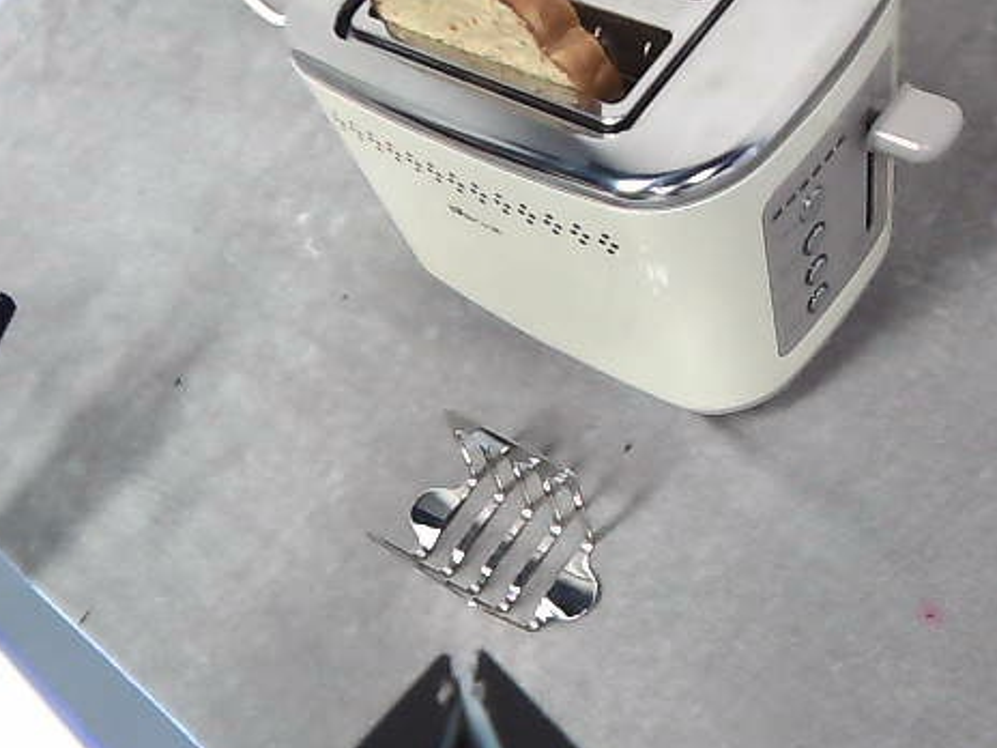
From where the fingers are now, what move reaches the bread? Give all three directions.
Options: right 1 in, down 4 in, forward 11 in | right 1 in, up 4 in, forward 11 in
right 1 in, up 4 in, forward 11 in
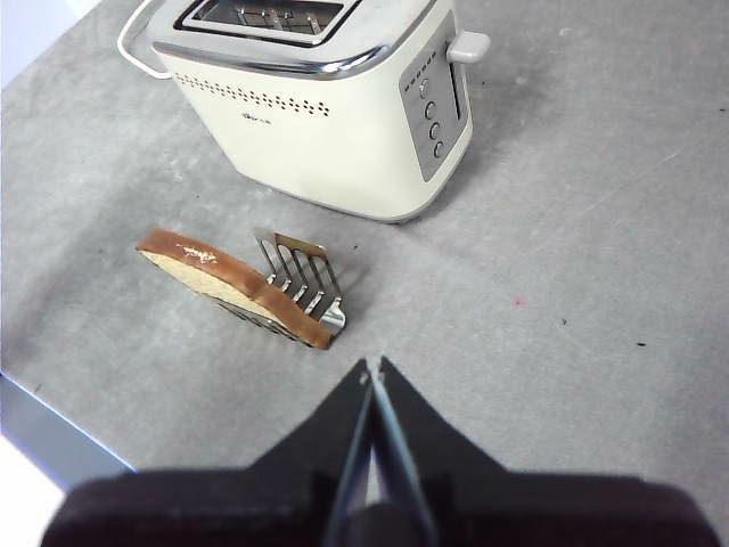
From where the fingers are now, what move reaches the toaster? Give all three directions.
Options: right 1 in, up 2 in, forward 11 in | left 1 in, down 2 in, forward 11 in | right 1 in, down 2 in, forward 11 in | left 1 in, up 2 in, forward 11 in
left 1 in, up 2 in, forward 11 in
